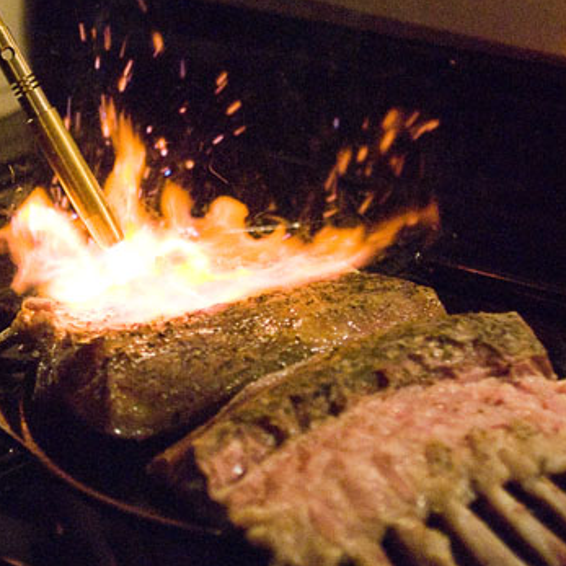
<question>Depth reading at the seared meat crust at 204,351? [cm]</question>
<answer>roughly 74.1 cm</answer>
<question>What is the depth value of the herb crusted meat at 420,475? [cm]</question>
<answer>roughly 63.5 cm</answer>
